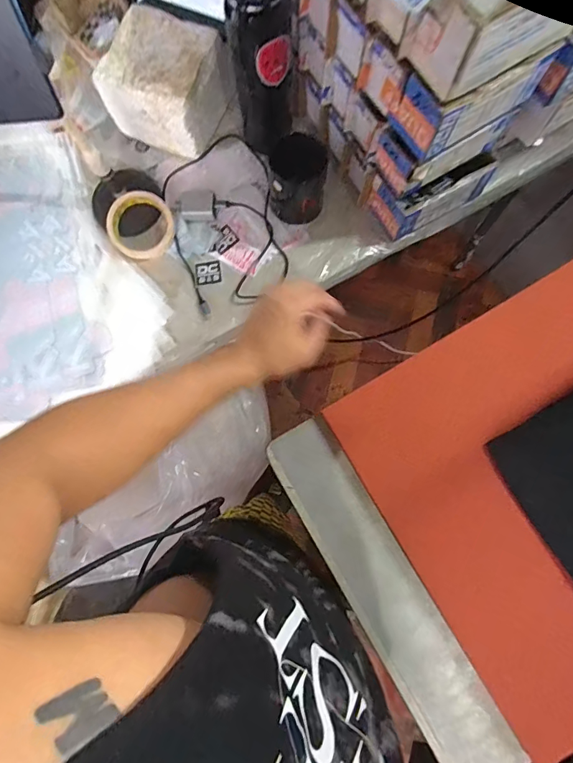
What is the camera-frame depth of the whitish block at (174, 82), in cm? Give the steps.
Edge pixels: (94, 68), (239, 124)
Actual size across the view: about 23.3 cm
Size in pixels = sqrt((239 - 94)^2 + (124 - 68)^2) = 155 px
Focal length: about 430 px
Depth = focal length * actual size / size in pixels = 430 * 23.3 / 155 = 64.6 cm
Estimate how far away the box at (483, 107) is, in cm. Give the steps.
Edge pixels: (401, 139), (558, 48)
Actual size across the view: about 19.3 cm
Size in pixels = sqrt((558 - 401)^2 + (139 - 48)^2) = 181 px
Depth = focal length * actual size / size in pixels = 430 * 19.3 / 181 = 45.9 cm
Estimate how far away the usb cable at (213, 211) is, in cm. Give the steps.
Edge pixels: (210, 144), (251, 303)
Actual size across the view: about 25.1 cm
Size in pixels = sqrt((251 - 210)^2 + (303 - 144)^2) = 164 px
Depth = focal length * actual size / size in pixels = 430 * 25.1 / 164 = 65.8 cm
